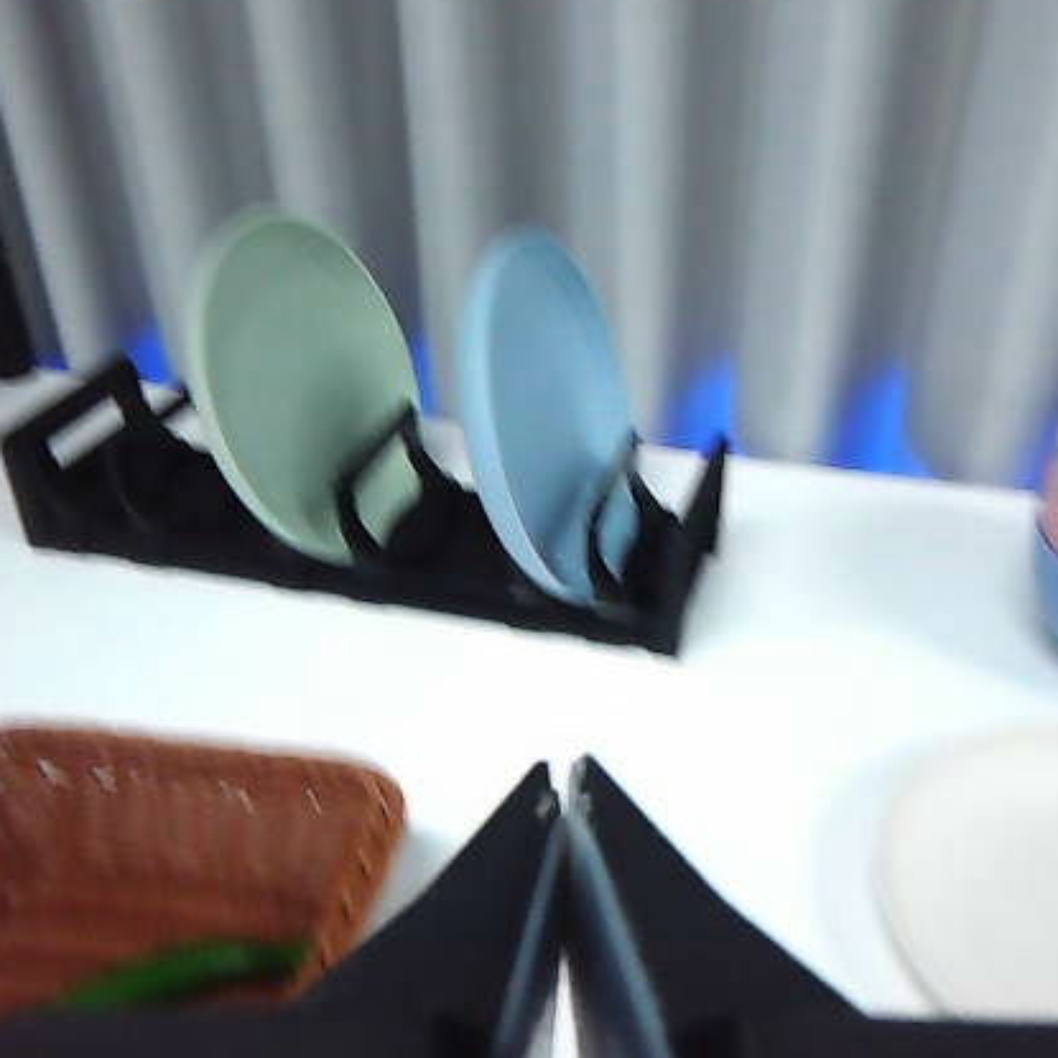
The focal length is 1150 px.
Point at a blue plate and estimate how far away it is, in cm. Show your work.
Location: (541, 383)
Opposite edges: (509, 232), (583, 599)
Apparent size = sqrt((583 - 509)^2 + (599 - 232)^2) = 374 px
True size: about 19.2 cm
Depth = focal length * true size / apparent size = 1150 * 19.2 / 374 = 59.0 cm
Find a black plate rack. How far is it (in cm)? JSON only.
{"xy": [146, 498], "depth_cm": 70.0}
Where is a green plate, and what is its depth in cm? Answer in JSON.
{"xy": [299, 370], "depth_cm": 66.4}
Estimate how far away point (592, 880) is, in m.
0.102
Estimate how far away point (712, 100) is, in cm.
68.2
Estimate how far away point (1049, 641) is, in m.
0.633
